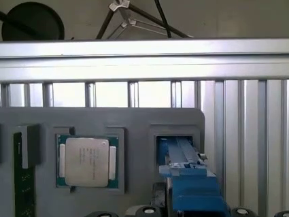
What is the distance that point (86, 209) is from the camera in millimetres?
245

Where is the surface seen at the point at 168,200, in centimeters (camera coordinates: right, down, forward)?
(1.0, 3.9, 11.1)

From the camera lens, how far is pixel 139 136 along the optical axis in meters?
0.238

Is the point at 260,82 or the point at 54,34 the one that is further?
the point at 54,34

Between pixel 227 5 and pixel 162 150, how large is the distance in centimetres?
96.6

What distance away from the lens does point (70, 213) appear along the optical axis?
246 mm

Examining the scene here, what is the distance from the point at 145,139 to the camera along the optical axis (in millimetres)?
237

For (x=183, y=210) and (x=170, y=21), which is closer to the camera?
(x=183, y=210)

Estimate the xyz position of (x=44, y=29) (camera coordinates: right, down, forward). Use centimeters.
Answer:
(-37.9, -30.2, 103.5)

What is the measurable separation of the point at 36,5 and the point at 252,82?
101.5 centimetres

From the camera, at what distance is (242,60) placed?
0.240m

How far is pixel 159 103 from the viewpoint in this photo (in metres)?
0.244

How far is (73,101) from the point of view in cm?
24.9

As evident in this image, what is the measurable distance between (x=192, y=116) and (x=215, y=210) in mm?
143

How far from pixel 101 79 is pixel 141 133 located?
2.44 inches

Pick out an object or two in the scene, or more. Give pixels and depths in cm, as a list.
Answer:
- chip [88, 162]: 22.9 cm

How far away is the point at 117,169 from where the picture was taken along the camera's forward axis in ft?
0.768

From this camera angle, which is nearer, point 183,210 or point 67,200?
point 183,210
